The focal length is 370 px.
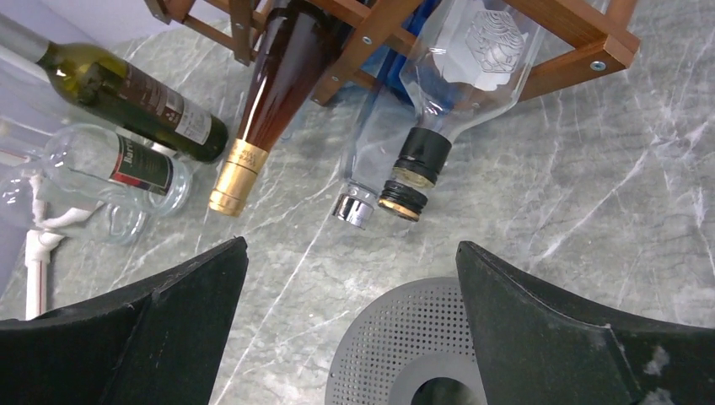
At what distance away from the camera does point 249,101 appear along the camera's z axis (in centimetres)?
30.3

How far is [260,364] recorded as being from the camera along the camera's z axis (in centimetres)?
41.1

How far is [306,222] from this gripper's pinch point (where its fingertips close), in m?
0.30

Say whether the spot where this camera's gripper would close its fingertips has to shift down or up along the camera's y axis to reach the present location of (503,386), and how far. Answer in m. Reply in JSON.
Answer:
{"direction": "down", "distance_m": 0.031}

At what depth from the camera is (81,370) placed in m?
0.06

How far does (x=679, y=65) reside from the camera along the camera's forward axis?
1.040 feet

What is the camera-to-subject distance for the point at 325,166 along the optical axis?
1.489 feet

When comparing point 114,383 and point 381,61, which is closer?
point 114,383

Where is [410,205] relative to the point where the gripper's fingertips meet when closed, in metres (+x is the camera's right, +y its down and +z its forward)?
(0.033, -0.016, 0.071)

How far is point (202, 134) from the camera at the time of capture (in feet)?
1.66

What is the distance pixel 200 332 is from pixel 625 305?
1.026ft

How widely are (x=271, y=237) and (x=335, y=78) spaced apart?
0.689 feet

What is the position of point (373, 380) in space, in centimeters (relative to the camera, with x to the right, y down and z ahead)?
(0.7, 14.1, 28.6)

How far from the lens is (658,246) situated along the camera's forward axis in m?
0.29

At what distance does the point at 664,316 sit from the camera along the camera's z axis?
27.3 centimetres

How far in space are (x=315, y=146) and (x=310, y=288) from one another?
6.99 inches

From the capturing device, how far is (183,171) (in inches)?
21.61

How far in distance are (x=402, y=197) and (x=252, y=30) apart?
0.27 m

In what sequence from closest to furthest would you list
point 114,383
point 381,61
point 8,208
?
point 114,383 < point 381,61 < point 8,208

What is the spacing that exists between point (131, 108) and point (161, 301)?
427mm

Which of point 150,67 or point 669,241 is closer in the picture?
point 669,241

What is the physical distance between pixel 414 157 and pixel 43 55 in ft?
1.31

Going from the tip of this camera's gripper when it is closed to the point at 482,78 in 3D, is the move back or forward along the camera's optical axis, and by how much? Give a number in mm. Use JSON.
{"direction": "forward", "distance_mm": 65}

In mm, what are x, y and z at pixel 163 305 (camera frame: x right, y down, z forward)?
(-49, 25, 88)

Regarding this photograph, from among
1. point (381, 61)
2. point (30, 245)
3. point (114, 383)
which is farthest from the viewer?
point (30, 245)

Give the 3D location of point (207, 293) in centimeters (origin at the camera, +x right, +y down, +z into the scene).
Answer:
(-4.8, 2.8, 11.2)

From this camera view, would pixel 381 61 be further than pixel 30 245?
No
